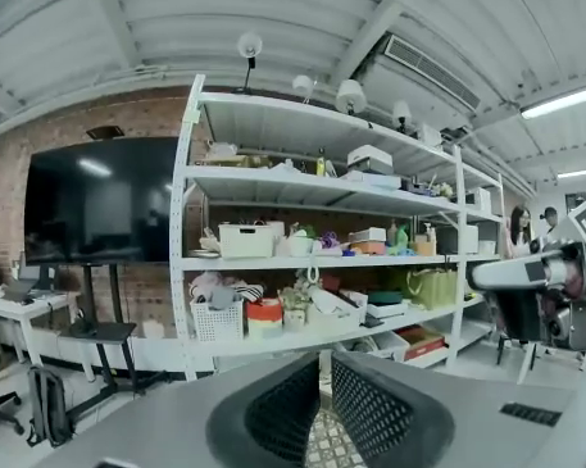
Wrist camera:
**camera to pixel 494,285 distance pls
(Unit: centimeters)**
11.1

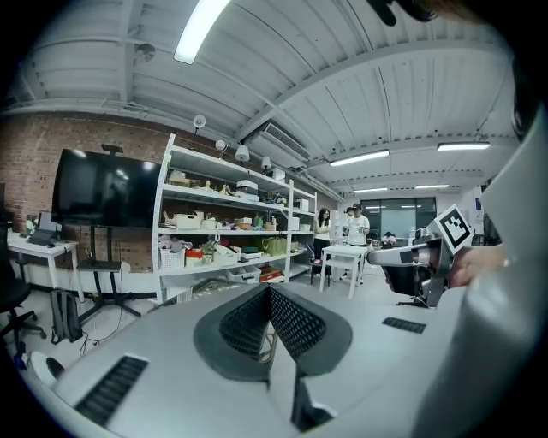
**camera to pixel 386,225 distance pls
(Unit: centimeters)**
470.7

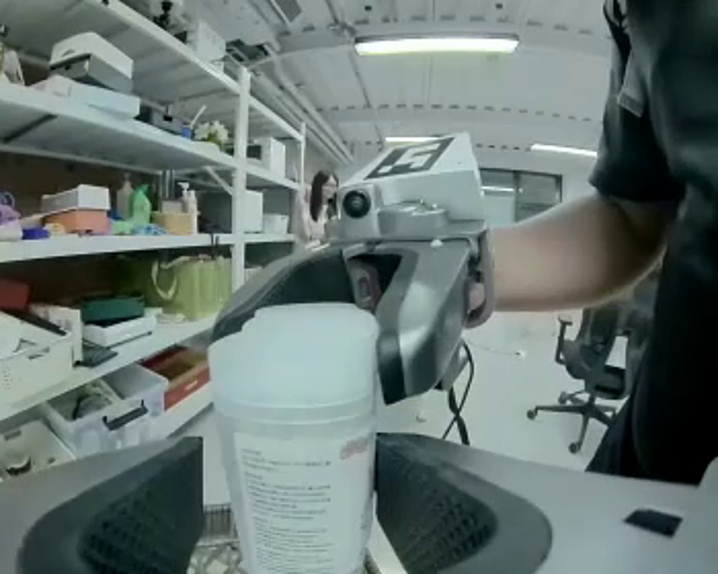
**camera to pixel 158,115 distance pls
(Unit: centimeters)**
92.0

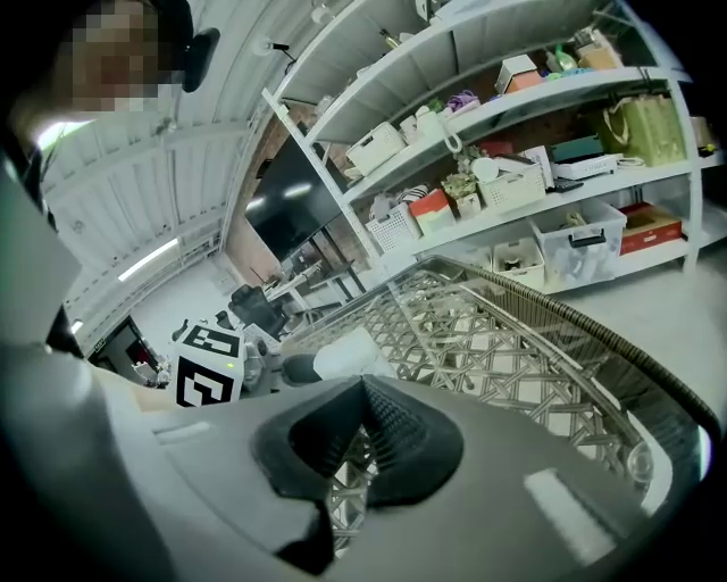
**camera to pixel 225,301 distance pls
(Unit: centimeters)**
347.6

